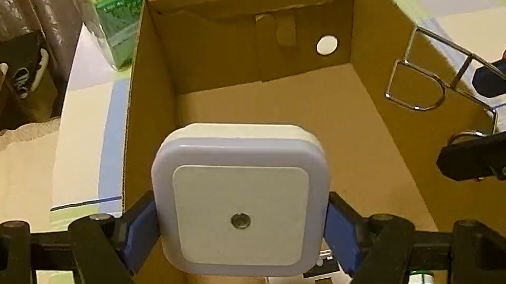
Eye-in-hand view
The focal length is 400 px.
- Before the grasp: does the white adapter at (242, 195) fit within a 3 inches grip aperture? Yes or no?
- yes
